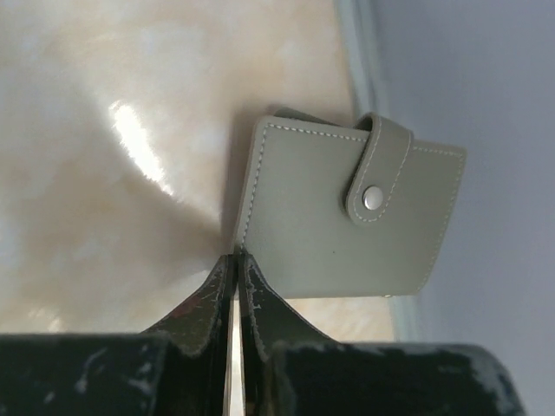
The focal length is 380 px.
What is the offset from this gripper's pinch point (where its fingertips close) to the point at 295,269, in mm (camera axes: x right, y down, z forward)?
(24, 4, 12)

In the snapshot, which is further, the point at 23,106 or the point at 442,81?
the point at 442,81

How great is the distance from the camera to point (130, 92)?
117mm

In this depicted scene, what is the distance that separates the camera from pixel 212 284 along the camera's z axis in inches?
4.17

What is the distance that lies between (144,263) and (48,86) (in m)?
0.067

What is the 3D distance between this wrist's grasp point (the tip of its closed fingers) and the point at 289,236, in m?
0.024

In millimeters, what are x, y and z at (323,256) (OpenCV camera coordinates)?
(19, 21, 162)

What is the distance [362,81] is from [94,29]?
108 mm

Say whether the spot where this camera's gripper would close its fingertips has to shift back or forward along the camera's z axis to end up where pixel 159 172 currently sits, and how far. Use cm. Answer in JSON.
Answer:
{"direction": "back", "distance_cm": 1.9}

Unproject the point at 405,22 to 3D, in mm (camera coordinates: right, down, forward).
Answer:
(54, -80, 165)

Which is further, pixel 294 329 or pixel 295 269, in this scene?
pixel 295 269

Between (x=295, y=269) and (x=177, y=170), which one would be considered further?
(x=295, y=269)

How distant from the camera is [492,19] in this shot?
0.508ft

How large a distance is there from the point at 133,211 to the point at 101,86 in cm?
4.3

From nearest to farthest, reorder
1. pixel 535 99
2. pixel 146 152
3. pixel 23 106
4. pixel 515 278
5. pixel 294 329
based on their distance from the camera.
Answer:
pixel 294 329 → pixel 23 106 → pixel 146 152 → pixel 535 99 → pixel 515 278

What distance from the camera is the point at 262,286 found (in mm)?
107

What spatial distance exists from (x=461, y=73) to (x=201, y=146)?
11.9 cm

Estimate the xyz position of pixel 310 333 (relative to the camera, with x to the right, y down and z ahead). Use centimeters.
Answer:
(0.7, 2.6, 7.8)

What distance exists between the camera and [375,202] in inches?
6.20

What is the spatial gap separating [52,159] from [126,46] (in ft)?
0.137

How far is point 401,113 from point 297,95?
0.060 metres

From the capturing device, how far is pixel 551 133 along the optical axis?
0.524 ft

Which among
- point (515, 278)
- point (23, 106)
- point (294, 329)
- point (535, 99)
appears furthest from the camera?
point (515, 278)

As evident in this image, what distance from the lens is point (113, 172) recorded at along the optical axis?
0.121 m

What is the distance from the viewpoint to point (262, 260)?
6.02 inches

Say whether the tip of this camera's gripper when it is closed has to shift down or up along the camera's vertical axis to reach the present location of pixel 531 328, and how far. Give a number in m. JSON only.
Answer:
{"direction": "down", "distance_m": 0.044}

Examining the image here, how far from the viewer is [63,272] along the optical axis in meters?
0.121
